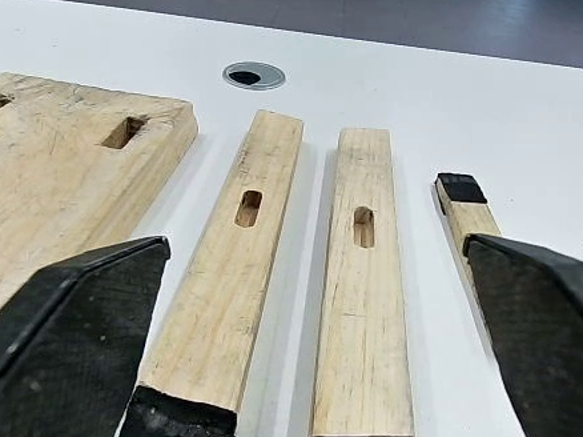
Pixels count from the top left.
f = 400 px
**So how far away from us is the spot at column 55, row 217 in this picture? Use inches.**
It's 7.8 in away.

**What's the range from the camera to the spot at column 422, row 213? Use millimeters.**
Roughly 255 mm from the viewpoint.

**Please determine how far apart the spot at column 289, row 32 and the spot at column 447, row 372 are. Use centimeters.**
My estimate is 41.8 cm.

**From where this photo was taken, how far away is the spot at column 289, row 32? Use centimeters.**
Approximately 47.3 cm.

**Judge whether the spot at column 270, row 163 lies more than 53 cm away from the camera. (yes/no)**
no

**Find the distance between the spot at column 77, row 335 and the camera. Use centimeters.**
Depth: 7.0 cm.

